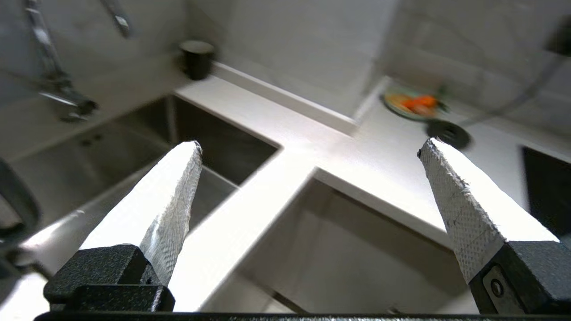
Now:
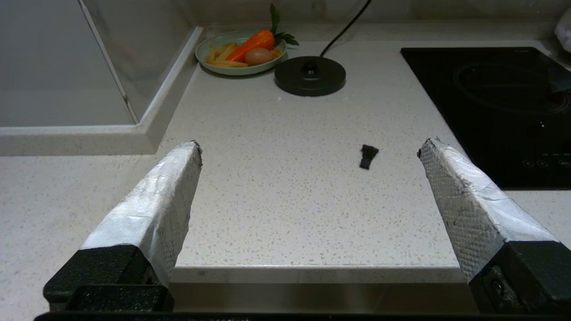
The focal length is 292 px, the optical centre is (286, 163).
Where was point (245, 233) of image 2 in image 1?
[271, 220]
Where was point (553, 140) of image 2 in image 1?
hidden
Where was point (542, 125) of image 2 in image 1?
hidden
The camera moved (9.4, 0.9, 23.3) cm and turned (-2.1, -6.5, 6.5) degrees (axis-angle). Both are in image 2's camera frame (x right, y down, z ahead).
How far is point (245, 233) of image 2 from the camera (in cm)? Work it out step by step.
Match in image 1: (271, 220)
Lens distortion: small
With the camera's turn undone = (271, 220) rotated by (2.1, 6.5, -6.5) degrees = (310, 209)
Shift in x = 310 - 245 = 65 px
Pixels from centre = 310 - 286 = 24 px
Depth = (focal length * move right - pixels from centre * move ahead) / shift = (292 * 9.4 - 24 * 23.3) / 65 = (2744.8 - 559.2) / 65 = 2185.6 / 65 = 33.6 cm
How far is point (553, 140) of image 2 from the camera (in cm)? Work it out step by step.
Match in image 1: hidden, so can't triangulate
Depth by eye ~ 42.6 cm
